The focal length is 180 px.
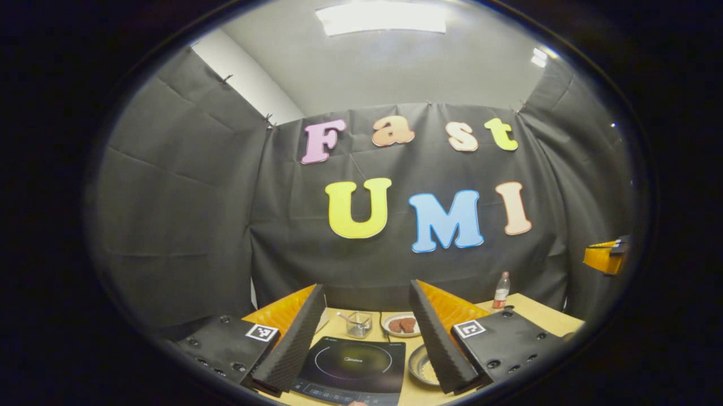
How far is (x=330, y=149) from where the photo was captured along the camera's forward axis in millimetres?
1069

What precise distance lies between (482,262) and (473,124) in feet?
3.167

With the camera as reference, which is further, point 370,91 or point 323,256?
point 370,91

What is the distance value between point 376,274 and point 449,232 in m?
0.420

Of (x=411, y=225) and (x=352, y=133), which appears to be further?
(x=352, y=133)

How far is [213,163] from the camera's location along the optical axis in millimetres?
708

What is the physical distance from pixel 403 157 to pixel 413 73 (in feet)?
5.938

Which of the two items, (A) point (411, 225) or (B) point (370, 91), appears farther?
(B) point (370, 91)

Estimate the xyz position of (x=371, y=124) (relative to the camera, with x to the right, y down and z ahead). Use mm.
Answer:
(65, -602, 1071)

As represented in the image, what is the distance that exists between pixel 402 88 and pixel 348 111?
1453 mm

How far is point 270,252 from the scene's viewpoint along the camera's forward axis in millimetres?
923

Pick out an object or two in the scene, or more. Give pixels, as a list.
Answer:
- induction cooktop [351,363]

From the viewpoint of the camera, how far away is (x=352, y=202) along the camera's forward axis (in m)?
0.926

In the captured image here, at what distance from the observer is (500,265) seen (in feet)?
2.154

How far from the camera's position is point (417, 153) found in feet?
3.061

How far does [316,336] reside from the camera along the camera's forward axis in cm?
51.8

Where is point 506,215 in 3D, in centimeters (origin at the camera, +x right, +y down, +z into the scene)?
(75.7, 5.4, 72.0)

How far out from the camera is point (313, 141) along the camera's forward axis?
43.78 inches
